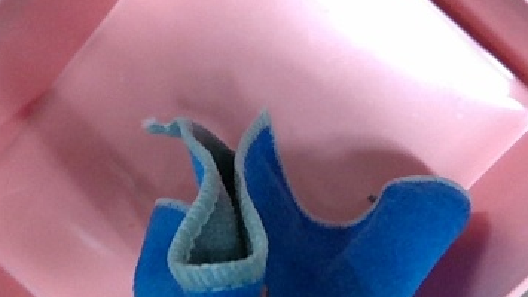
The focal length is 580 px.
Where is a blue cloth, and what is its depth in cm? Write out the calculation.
Pixel: (339, 282)
Opposite edges: (151, 218), (431, 266)
Size in pixels = sqrt((431 - 151)^2 + (266 - 218)^2) = 284 px
True size: about 10.2 cm
Depth = focal length * true size / size in pixels = 580 * 10.2 / 284 = 20.8 cm
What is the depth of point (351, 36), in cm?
31.7
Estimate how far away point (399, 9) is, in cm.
31.2
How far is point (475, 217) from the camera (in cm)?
29.7
